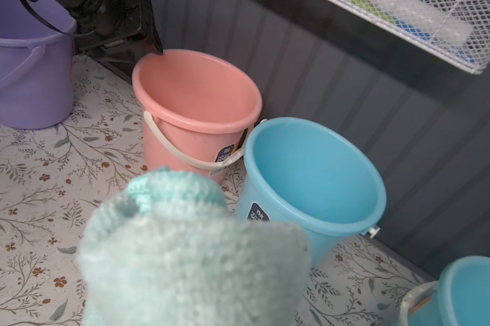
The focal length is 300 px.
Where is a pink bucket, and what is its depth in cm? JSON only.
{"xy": [201, 98], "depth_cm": 59.7}
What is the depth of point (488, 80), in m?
0.431
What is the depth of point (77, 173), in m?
0.559
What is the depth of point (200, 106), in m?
0.605
